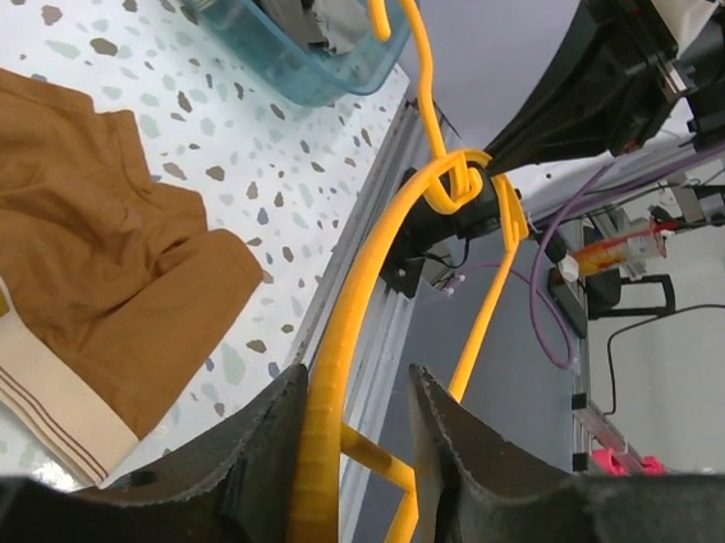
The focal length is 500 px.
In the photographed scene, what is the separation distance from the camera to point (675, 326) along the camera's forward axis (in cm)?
242.7

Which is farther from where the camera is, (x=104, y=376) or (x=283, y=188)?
(x=283, y=188)

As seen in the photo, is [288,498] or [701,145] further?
[701,145]

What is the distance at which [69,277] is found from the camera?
1.033 ft

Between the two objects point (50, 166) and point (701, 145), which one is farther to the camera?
point (701, 145)

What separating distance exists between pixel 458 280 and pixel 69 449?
19.79 inches

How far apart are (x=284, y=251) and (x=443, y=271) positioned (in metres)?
0.250

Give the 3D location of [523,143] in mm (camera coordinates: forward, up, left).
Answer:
(317, 82, -104)

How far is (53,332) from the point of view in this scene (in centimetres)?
31.0

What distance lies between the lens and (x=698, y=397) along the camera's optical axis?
7.066ft

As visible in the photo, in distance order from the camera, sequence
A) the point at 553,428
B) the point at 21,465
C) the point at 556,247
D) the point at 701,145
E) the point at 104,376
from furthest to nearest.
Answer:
the point at 556,247, the point at 553,428, the point at 701,145, the point at 104,376, the point at 21,465

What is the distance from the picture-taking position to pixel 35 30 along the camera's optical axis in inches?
14.90

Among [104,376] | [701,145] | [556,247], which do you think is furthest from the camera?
[556,247]

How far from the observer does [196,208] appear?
0.421 metres

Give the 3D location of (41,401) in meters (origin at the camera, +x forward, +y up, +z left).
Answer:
(0.295, -0.076, 0.187)

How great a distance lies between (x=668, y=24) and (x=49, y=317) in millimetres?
377

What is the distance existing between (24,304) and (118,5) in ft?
0.930

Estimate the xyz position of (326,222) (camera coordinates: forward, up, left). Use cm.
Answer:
(54.5, 5.2, 3.8)

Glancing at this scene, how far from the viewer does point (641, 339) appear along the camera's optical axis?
2489 millimetres

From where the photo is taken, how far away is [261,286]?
45.0cm

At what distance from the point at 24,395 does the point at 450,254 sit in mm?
511

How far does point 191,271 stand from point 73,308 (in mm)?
84

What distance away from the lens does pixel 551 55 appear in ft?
2.400
